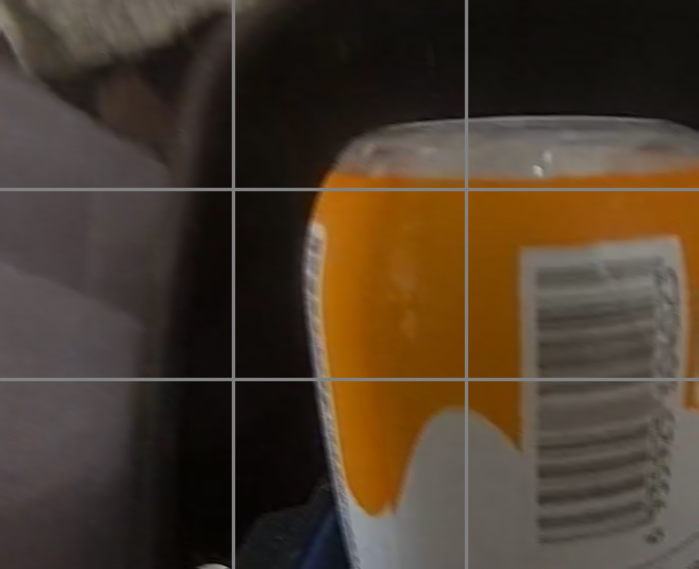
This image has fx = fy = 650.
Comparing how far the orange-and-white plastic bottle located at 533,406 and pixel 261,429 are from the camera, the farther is pixel 261,429.
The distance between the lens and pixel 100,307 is 22.4 cm.
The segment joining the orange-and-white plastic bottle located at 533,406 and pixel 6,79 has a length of 28.7 cm.
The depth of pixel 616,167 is 6.5 cm.
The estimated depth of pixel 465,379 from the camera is 6.8 cm.
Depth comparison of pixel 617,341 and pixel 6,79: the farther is pixel 6,79.
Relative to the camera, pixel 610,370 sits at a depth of 6.4 cm.
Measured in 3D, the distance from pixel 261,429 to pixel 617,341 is 16.7 cm.
